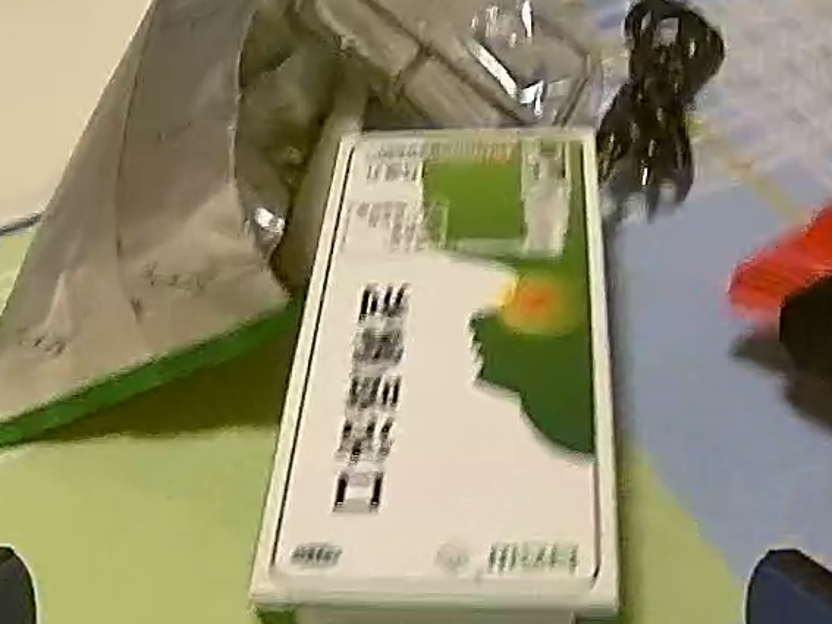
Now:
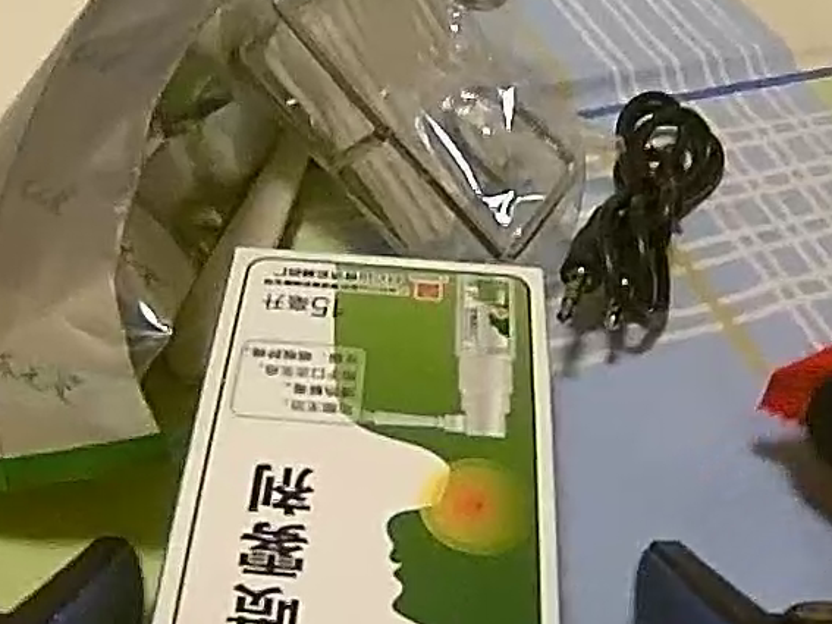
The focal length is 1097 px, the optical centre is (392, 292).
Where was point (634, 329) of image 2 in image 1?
[666, 187]
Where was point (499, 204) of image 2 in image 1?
[534, 96]
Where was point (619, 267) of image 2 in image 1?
[645, 133]
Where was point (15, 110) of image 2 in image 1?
[116, 83]
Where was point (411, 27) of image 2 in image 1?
out of view
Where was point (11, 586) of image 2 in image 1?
[175, 473]
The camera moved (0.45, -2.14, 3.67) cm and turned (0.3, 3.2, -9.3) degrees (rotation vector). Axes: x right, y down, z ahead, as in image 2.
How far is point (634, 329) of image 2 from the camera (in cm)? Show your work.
Same point in image 1: (666, 187)
Lens distortion: small
With the camera's turn undone = (666, 187) rotated by (-0.3, -3.2, 9.3) degrees = (615, 234)
Shift in y = 234 - 329 = -95 px
Pixels from centre = 234 - 292 = -58 px
Depth = (focal length * move down - pixels from centre * move ahead) / shift = (1097 * (-2.14) - (-58) * 3.67) / (-95) = (-2347.58 - (-212.86)) / (-95) = -2134.72 / (-95) = 22.5 cm
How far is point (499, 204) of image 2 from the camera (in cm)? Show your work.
Same point in image 1: (534, 96)
Lens distortion: small
With the camera's turn undone = (534, 96) rotated by (-0.3, -3.2, 9.3) degrees = (501, 124)
Shift in y = 124 - 204 = -80 px
Pixels from centre = 124 - 292 = -168 px
Depth = (focal length * move down - pixels from centre * move ahead) / shift = (1097 * (-2.14) - (-168) * 3.67) / (-80) = (-2347.58 - (-616.56)) / (-80) = -1731.02 / (-80) = 21.6 cm
